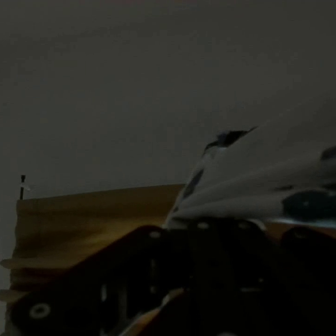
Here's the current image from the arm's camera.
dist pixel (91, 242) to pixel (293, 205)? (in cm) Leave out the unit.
100.7
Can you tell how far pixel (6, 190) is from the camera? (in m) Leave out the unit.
1.203
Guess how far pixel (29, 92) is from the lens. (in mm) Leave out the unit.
1338
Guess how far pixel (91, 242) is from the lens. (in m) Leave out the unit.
1.057
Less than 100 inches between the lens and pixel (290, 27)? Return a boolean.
True
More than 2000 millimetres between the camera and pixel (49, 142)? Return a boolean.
False
